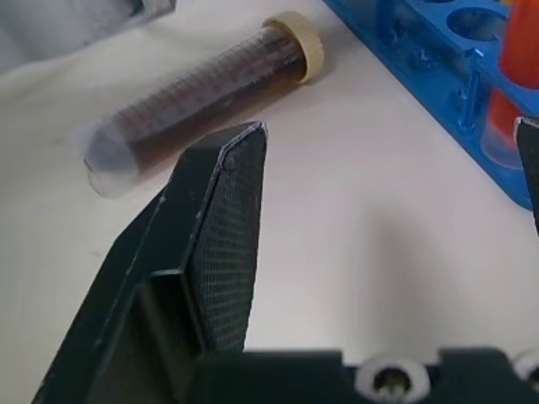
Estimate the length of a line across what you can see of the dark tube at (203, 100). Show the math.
Real size ≈ 11.7 cm
Edges: (86, 171), (316, 33)
Size in the image = √((316 - 86)² + (171 - 33)²) = 268 px
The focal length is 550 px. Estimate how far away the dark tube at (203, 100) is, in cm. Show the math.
Distance from the camera = focal length × real size / size in the image = 550 × 11.7 / 268 = 24.0 cm
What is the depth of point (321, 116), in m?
0.252
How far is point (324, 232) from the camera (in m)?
0.203
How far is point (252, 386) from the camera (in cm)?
5.2
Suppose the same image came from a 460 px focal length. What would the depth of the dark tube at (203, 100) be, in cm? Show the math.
Distance from the camera = focal length × real size / size in the image = 460 × 11.7 / 268 = 20.1 cm
